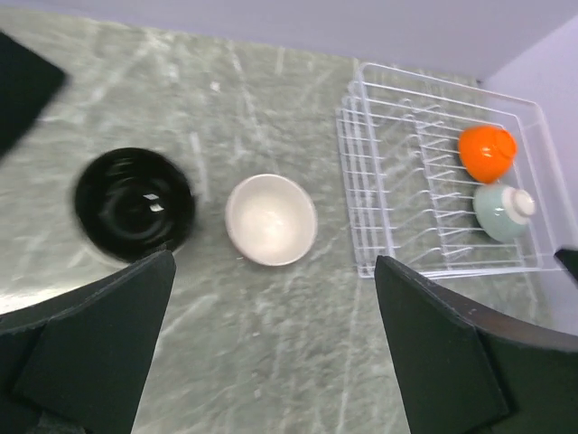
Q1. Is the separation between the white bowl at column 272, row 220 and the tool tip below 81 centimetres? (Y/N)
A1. Y

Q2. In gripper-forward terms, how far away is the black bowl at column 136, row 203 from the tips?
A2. 165 millimetres

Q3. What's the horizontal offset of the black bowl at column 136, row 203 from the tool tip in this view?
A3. left 155 millimetres

